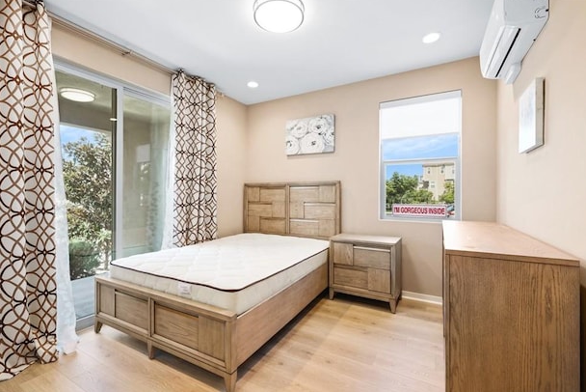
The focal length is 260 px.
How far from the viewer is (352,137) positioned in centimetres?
329

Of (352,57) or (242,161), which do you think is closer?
(352,57)

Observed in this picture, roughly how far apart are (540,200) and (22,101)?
3.34 m

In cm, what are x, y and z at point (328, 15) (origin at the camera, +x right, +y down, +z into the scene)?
(28, -141, 205)

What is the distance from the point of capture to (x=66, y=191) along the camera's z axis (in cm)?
223

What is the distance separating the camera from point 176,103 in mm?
2954

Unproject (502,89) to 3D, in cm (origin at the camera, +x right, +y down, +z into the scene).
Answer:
(188, -95, 233)

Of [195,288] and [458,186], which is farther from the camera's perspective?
[458,186]

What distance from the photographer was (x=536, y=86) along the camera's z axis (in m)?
1.37

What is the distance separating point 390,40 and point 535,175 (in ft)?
5.42

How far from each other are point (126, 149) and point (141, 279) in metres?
1.47

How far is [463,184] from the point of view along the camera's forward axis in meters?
2.71

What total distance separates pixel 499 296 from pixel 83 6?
10.4 feet

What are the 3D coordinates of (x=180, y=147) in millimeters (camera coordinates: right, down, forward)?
(-1296, -557, 2951)

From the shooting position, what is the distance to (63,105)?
221 cm

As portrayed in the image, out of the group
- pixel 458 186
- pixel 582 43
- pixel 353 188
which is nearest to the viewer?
pixel 582 43

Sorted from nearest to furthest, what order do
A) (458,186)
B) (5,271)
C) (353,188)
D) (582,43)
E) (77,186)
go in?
1. (582,43)
2. (5,271)
3. (77,186)
4. (458,186)
5. (353,188)

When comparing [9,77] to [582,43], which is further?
[9,77]

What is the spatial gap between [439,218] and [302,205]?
65.4 inches

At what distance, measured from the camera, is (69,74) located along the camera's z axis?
2.25 meters

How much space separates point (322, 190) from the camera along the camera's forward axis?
3406 mm

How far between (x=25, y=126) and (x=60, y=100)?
48 centimetres

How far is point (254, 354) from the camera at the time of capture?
1913mm
